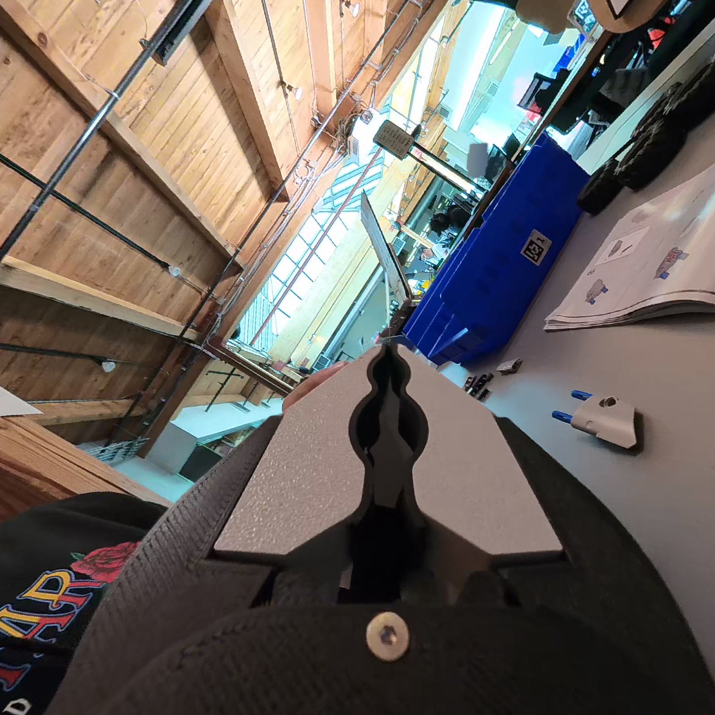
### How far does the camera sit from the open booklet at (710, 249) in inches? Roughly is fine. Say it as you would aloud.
seven inches

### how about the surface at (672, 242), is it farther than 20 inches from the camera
no

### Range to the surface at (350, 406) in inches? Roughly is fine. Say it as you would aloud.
four inches

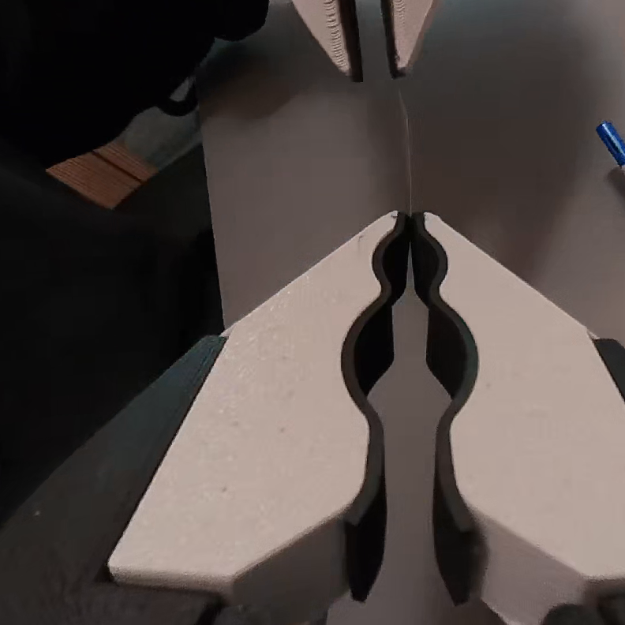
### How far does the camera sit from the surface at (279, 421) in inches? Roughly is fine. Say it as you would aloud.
three inches

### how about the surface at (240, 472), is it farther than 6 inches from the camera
no

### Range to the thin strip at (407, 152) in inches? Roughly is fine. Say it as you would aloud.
ten inches

